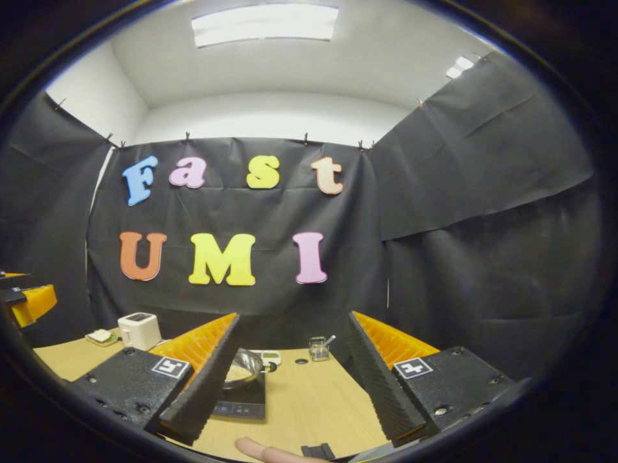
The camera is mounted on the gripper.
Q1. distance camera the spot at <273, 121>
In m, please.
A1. about 1.863 m

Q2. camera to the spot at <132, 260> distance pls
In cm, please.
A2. about 85.4 cm

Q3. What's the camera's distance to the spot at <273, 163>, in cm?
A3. about 127.4 cm

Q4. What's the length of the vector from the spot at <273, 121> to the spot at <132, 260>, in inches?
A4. about 75.5 in

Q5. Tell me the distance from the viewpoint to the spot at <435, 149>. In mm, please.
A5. about 784 mm

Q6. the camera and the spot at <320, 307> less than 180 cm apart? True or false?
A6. true

